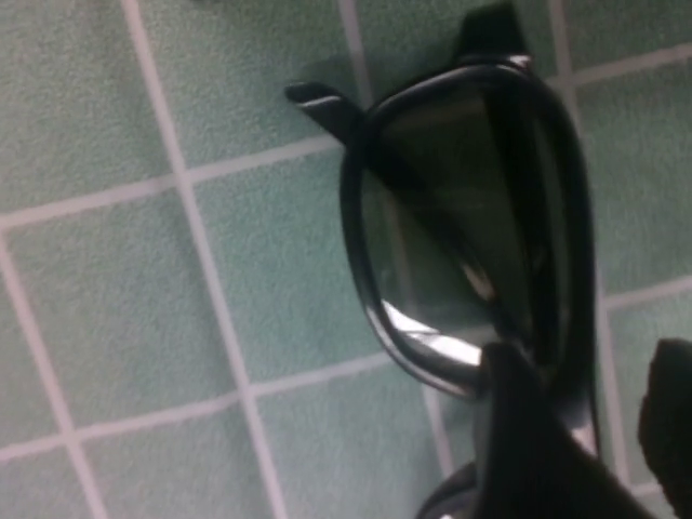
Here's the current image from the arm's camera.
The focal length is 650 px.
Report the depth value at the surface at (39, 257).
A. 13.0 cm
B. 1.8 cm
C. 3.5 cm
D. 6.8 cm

A

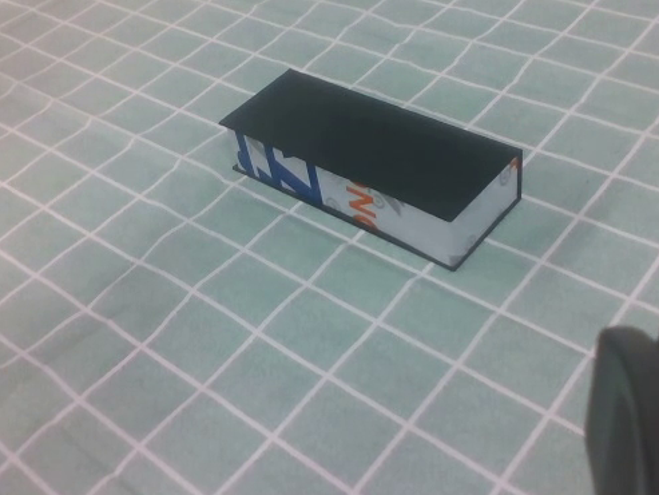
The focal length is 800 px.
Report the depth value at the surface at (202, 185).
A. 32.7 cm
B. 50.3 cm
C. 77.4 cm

B

